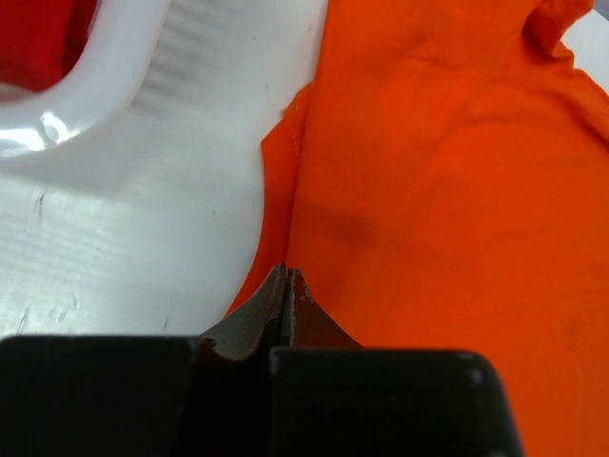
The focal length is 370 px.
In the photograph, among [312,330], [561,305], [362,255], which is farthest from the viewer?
[561,305]

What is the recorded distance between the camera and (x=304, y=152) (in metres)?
0.21

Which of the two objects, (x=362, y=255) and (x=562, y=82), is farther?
(x=562, y=82)

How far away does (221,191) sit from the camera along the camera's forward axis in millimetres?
203

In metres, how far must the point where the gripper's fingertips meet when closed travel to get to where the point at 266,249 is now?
0.07

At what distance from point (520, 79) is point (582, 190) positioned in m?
0.12

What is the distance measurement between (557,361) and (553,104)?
214mm

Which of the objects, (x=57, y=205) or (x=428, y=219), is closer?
(x=57, y=205)

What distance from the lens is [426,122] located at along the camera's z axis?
0.24m

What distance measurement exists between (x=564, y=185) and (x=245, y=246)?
10.60 inches

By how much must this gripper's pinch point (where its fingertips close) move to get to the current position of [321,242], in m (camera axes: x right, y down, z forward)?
(0.016, -0.011, 0.069)

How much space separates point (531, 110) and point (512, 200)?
0.230ft

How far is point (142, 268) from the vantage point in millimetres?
191

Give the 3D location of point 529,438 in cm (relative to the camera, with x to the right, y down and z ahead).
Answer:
(19.1, 17.5, 31.0)

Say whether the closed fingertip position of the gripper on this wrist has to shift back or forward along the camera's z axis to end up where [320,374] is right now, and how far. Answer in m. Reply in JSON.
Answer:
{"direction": "back", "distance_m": 0.117}

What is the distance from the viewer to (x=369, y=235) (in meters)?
0.23

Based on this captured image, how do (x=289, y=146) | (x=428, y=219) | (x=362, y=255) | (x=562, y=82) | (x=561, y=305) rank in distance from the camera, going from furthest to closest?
(x=561, y=305), (x=562, y=82), (x=428, y=219), (x=362, y=255), (x=289, y=146)

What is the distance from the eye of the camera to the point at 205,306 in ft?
0.67

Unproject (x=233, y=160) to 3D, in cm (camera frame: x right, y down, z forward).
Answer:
(-3.8, -3.9, 20.4)

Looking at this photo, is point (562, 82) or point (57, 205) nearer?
point (57, 205)

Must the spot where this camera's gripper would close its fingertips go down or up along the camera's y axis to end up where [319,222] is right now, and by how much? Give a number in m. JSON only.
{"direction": "up", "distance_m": 0.023}

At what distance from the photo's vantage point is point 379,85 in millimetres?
224

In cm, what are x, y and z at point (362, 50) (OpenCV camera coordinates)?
(3.4, -10.4, 21.4)

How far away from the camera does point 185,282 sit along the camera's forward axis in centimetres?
19.9

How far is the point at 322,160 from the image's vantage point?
0.21 m

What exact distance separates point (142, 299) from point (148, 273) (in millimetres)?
14

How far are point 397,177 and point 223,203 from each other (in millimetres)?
109
